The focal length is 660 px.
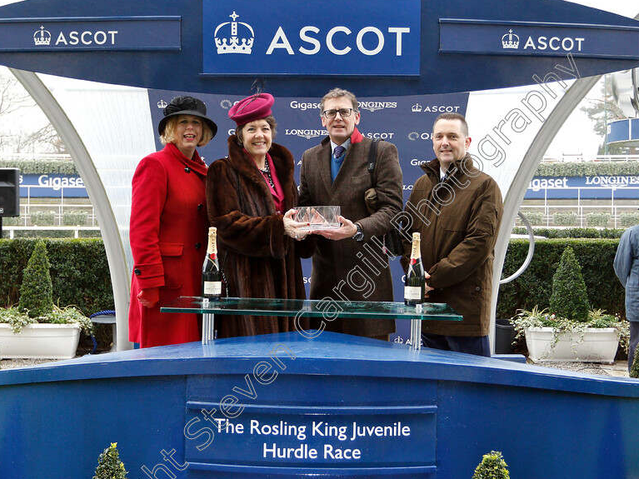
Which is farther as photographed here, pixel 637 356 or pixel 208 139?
pixel 637 356

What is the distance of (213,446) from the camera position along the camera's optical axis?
2.23 meters

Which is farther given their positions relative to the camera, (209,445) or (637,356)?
(637,356)

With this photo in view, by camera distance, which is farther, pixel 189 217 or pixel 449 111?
pixel 449 111

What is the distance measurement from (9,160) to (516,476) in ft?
87.0

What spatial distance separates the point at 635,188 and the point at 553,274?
66.0 feet

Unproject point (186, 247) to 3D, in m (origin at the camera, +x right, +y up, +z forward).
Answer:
(-0.69, -0.04, 3.38)

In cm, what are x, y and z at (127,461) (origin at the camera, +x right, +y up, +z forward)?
(-67, -78, 228)

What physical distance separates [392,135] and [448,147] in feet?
5.24

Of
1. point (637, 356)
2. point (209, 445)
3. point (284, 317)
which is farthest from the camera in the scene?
point (637, 356)

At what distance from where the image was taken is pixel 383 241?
3.41 metres

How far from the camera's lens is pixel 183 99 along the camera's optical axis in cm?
339

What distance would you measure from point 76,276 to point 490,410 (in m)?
6.78

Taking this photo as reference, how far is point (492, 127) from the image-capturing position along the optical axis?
194 inches

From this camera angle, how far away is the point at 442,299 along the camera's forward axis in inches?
131

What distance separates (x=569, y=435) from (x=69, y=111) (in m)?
3.68

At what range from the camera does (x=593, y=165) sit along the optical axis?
27.2 metres

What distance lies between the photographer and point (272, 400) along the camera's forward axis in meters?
2.22

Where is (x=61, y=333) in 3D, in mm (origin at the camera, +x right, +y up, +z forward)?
(-2852, -1039, 7183)

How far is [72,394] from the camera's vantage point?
2.31m

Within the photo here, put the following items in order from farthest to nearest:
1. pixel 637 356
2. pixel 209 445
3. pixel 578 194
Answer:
pixel 578 194 → pixel 637 356 → pixel 209 445

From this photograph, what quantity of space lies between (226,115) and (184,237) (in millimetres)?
1785

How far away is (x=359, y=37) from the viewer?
3.37 meters
